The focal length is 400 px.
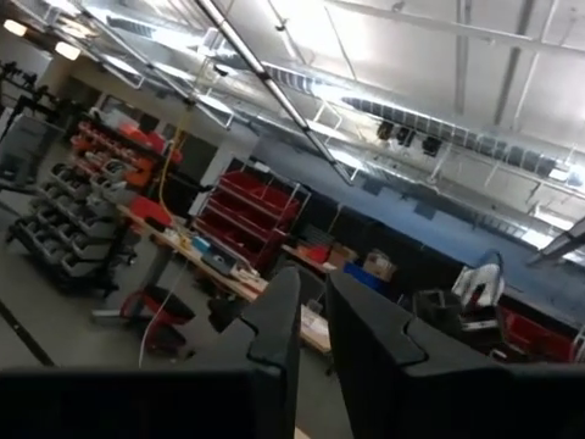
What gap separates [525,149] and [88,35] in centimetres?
547.3

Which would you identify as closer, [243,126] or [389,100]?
[389,100]

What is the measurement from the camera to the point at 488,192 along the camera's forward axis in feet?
14.36

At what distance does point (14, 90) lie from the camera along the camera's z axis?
423.3 centimetres

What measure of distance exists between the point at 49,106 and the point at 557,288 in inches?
228.32

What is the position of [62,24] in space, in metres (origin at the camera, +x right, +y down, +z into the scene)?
(-3.051, -2.581, 5.098)

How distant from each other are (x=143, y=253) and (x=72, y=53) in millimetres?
2993

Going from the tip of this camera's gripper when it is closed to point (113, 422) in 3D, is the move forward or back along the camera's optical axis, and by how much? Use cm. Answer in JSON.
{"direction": "back", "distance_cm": 7.4}

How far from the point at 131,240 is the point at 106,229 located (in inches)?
10.41

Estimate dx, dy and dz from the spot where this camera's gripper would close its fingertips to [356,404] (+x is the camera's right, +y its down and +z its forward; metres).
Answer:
(0.007, 0.018, -0.028)

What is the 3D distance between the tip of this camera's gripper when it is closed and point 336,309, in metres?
0.02

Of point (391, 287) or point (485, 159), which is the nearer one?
point (485, 159)

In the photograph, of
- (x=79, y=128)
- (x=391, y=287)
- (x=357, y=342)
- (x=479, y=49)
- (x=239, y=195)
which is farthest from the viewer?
(x=239, y=195)

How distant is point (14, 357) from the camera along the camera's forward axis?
78.48 inches

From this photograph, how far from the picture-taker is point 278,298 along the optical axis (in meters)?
0.09

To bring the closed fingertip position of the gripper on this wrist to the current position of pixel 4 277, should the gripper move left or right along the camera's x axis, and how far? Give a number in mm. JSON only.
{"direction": "left", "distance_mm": 2054}

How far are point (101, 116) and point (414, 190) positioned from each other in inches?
140.97

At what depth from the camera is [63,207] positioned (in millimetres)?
3311

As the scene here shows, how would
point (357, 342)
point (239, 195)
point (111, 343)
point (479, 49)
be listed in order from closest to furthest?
point (357, 342)
point (111, 343)
point (479, 49)
point (239, 195)

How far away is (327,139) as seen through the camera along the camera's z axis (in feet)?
17.21

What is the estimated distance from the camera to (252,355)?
61mm

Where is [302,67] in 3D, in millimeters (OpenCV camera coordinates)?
(111, -1671, 4360)

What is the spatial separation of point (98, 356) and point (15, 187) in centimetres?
203.3

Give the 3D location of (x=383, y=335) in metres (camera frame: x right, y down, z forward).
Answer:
(0.016, 0.020, 0.068)

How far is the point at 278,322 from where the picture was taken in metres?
0.07

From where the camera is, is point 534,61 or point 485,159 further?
point 485,159

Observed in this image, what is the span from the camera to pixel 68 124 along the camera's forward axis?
385.2cm
